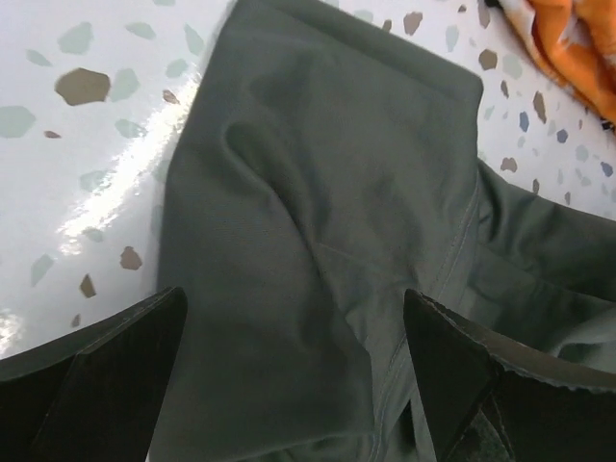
Q: Q: distance between point column 22, row 355 and point column 210, row 215 in cm?
A: 10.0 centimetres
Q: in the picture how much farther away point column 563, row 78 is than point column 349, row 220
(Unit: cm)
A: 10.8 centimetres
Q: i need the depth for point column 22, row 355
(Unit: cm)
A: 8.2 centimetres
Q: Give me the direct distance from point column 349, row 220 to point column 467, row 173. (Unit: cm)
A: 7.6 centimetres
Q: Between point column 216, row 217 and point column 467, row 173, what's closest to the camera?
A: Point column 216, row 217
